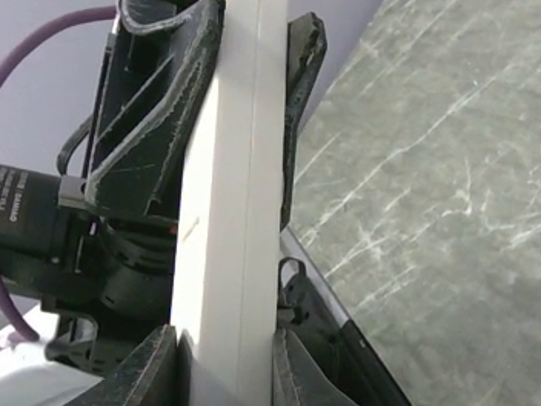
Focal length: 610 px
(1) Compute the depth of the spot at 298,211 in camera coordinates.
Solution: 590 mm
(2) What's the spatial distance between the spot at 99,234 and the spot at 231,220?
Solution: 159 mm
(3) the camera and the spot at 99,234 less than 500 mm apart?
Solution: Yes
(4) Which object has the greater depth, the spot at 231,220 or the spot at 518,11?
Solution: The spot at 518,11
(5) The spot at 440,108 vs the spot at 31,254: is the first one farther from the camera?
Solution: Yes
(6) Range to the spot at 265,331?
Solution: 135 mm
